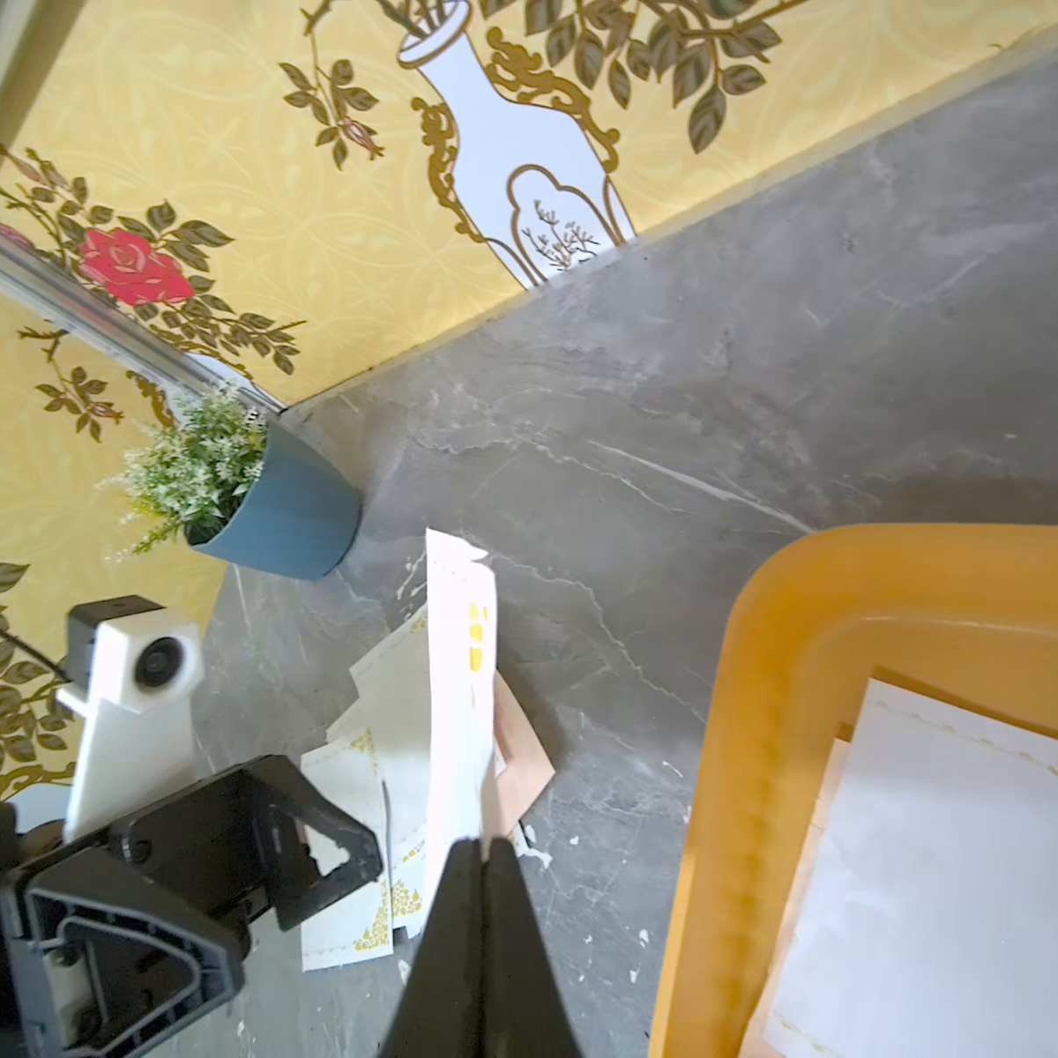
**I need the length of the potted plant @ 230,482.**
around 20.1 cm

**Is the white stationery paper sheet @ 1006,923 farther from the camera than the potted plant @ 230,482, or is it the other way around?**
The potted plant, I'd say.

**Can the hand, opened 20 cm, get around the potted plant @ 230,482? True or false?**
true

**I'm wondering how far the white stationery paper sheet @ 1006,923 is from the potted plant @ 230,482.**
Around 52.0 cm, point to point.

